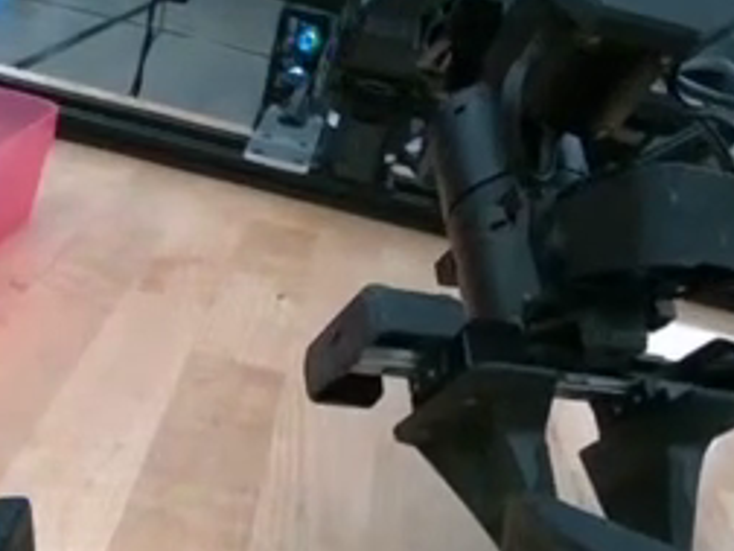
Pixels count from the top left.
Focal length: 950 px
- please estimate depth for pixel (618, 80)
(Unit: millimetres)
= 344
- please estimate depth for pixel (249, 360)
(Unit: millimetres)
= 477
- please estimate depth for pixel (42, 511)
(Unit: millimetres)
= 324
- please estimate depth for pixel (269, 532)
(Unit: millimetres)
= 355
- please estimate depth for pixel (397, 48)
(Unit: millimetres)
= 699
